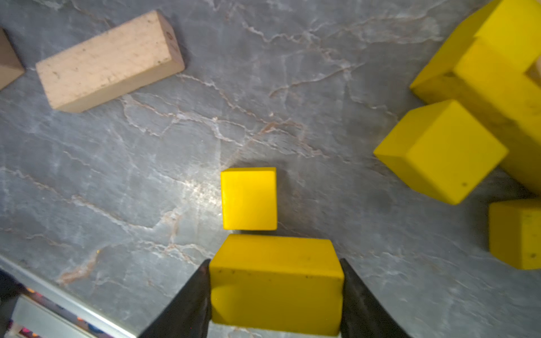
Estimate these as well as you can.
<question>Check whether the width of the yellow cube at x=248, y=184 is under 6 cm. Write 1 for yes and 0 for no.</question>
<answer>1</answer>
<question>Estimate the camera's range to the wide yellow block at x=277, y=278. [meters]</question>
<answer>0.082 m</answer>
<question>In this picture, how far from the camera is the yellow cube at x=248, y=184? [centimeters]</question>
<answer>9.9 cm</answer>
